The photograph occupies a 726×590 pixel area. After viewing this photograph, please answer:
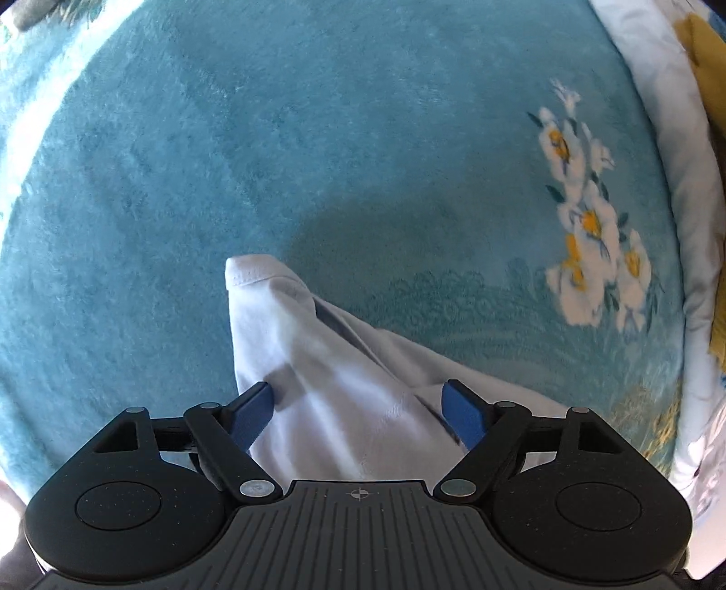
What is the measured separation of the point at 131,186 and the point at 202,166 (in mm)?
39

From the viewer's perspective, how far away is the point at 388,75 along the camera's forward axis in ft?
0.506

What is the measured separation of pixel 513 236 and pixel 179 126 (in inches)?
7.85

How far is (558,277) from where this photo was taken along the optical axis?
20.9 centimetres

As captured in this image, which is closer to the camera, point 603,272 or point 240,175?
point 240,175

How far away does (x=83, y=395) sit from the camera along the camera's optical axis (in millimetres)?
143

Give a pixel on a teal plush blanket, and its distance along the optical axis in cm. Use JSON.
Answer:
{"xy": [272, 159], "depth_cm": 15.0}

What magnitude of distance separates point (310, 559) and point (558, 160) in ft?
0.839

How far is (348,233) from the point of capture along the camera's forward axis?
16.7 centimetres

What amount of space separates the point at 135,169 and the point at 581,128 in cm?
29.9

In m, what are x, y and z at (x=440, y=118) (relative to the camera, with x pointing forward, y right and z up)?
(0.167, 0.046, 0.109)

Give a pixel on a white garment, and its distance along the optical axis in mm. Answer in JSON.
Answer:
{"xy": [327, 363], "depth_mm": 142}

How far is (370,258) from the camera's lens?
173mm

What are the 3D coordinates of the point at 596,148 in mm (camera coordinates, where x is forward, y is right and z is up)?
(200, 189, 130)

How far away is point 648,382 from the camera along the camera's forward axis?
0.912 ft

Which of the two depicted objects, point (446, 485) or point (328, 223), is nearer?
point (446, 485)

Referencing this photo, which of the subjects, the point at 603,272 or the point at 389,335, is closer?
the point at 389,335

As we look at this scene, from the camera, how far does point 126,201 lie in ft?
0.435

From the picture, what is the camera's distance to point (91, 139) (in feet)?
0.387
